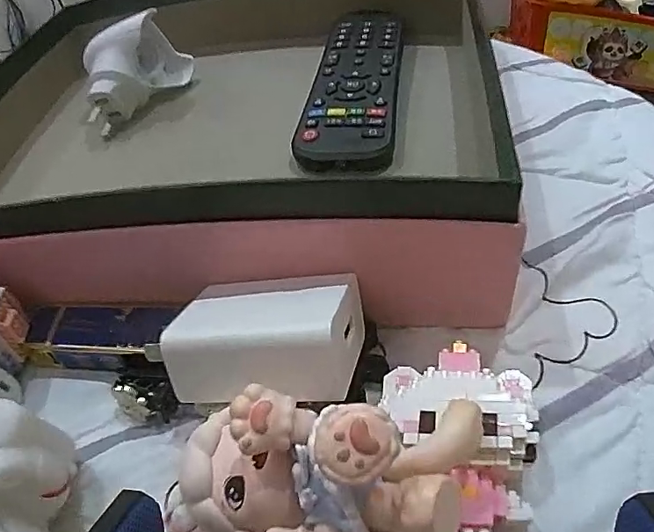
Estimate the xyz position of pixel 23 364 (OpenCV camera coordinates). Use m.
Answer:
(-0.123, 0.035, 0.191)

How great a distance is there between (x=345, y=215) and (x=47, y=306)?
12.7cm

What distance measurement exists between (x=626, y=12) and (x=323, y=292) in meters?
0.917

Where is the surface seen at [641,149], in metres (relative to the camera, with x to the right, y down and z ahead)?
(0.151, -0.062, 0.230)

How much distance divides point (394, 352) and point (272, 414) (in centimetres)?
7.2

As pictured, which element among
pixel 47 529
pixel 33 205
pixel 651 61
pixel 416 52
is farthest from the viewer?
pixel 651 61

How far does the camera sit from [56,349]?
18.1 cm

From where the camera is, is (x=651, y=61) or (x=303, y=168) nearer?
(x=303, y=168)

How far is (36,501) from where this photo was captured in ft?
0.414

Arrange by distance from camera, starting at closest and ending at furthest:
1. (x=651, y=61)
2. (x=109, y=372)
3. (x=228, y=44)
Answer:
(x=109, y=372), (x=228, y=44), (x=651, y=61)

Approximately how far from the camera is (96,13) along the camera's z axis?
337 millimetres

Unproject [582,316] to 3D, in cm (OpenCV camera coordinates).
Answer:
(8.8, 1.6, 17.2)

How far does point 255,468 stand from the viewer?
0.118 metres

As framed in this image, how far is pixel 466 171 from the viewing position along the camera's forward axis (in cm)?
22.4

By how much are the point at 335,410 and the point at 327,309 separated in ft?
0.147

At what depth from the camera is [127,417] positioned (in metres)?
0.170

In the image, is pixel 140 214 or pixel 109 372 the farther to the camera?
pixel 109 372

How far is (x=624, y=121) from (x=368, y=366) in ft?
0.641

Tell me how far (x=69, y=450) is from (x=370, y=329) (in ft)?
0.349

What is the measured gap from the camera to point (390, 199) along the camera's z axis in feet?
0.475

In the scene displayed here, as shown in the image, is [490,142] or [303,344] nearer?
[303,344]

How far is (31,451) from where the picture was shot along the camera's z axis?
0.428 feet

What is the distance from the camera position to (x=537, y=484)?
136 mm
